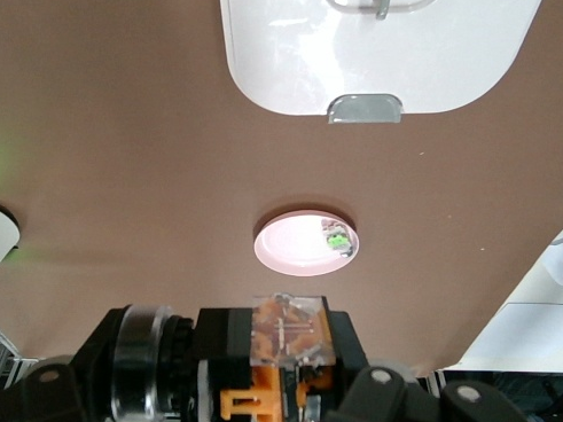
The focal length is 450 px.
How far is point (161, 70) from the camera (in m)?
0.548
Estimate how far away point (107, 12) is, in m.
0.494
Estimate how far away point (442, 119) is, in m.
0.592
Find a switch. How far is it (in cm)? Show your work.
Pixel: (287, 360)
Opposite edges: (249, 355), (335, 388)
Size in the image = √((335 - 249)² + (388 - 355)²) = 92 px
Real size ≈ 2.6 cm
Distance from the camera = focal length × real size / size in the image = 450 × 2.6 / 92 = 12.7 cm
